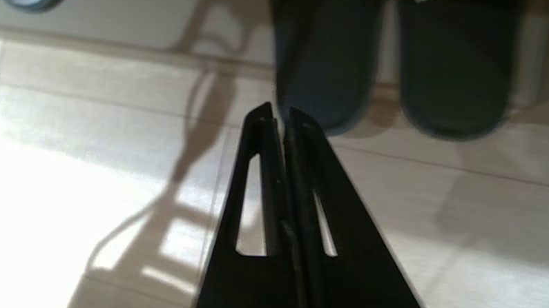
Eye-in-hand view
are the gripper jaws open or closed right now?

closed, or very nearly

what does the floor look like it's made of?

It looks like pale wood or wood-effect planks.

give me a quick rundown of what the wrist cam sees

The black gripper points away from the camera over a light plank floor, with two dark slipper-like items side by side at the top. A shadow falls across the left side, next to a bright overexposed patch. The background is fairly blurry, and part of a round object shows in the top left corner.

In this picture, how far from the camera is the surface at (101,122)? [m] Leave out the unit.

0.492

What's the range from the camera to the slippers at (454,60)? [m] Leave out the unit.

0.336

